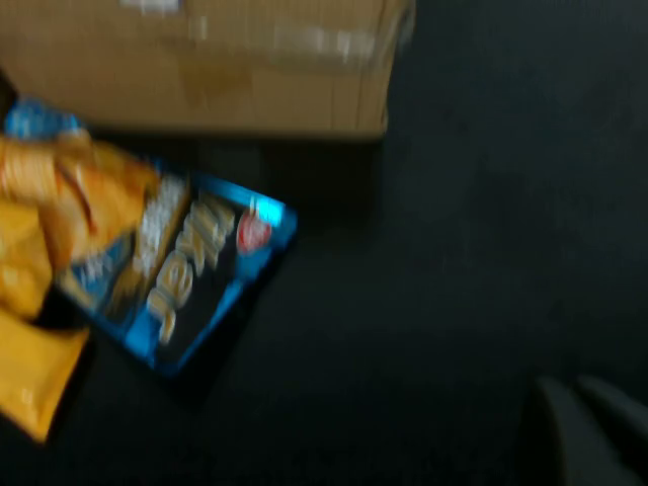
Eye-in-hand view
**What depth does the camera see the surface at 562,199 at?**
0.475m

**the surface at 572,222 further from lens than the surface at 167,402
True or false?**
true

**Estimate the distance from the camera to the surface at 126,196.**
0.405m

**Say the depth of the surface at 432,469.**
0.376m

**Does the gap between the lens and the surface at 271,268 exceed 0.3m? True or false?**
true

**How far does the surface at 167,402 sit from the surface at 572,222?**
0.318m

